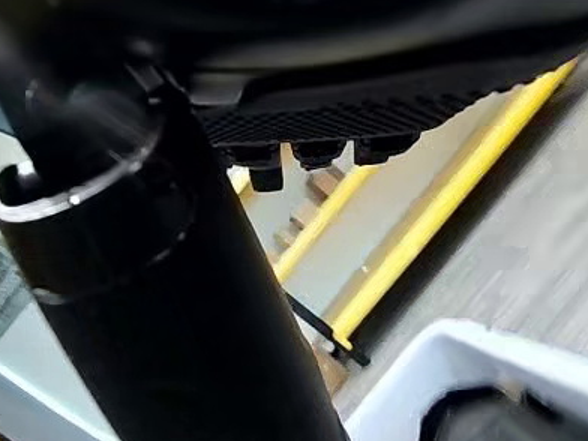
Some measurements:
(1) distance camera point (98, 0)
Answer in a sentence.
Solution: Point (98, 0) lies at roughly 2.1 in from the camera.
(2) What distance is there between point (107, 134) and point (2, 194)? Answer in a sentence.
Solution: The segment joining point (107, 134) and point (2, 194) has a length of 0.7 in.
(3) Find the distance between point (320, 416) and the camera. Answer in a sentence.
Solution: Looking through the camera, point (320, 416) is about 3.4 in away.
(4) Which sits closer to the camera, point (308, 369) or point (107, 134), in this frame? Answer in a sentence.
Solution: Point (308, 369) and point (107, 134) differ in depth, and the closer of them is point (107, 134).
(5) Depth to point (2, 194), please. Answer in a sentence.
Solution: Point (2, 194) sits 2.4 in from the camera.
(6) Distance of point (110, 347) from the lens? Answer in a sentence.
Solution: From where the picture was taken, point (110, 347) is about 2.6 in away.
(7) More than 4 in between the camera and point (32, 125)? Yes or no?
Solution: No
